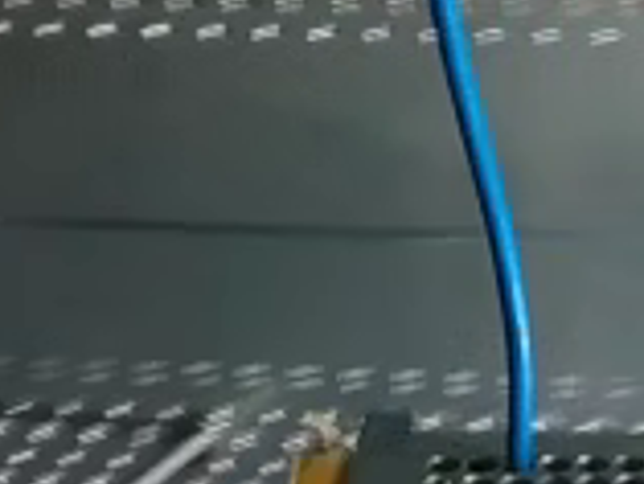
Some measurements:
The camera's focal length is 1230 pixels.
Q1. From this vantage point, how far off is point (26, 2)?
A1. Approximately 47.5 centimeters.

Q2. Does the camera see point (34, 350) at a greater distance than point (596, 166)?
A2. Yes.

Q3. depth from camera for point (182, 84)
A3. Approximately 46.4 centimeters.

Q4. Tell me the distance from the viewpoint to point (215, 408).
A4. Approximately 47.9 centimeters.

Q5. What's the depth of point (613, 96) in this frame?
A5. Approximately 42.1 centimeters.

